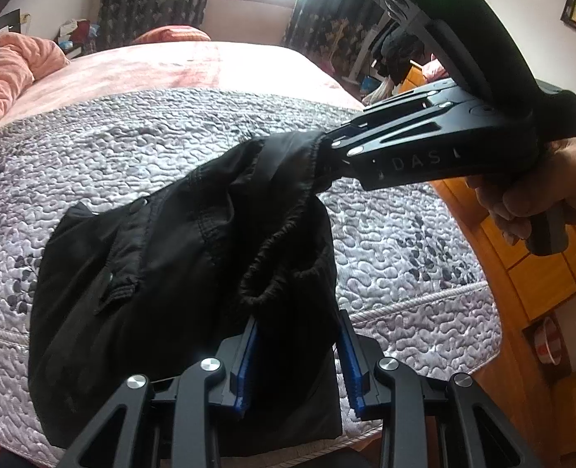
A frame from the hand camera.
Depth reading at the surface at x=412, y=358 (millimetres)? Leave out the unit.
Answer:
293
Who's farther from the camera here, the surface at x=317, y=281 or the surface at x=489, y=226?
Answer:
surface at x=489, y=226
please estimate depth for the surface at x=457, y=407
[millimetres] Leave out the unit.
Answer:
47
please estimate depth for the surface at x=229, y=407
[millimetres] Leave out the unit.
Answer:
60
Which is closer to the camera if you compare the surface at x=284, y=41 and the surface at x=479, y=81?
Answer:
surface at x=479, y=81
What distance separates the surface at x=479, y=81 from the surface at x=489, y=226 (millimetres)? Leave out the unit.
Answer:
1776
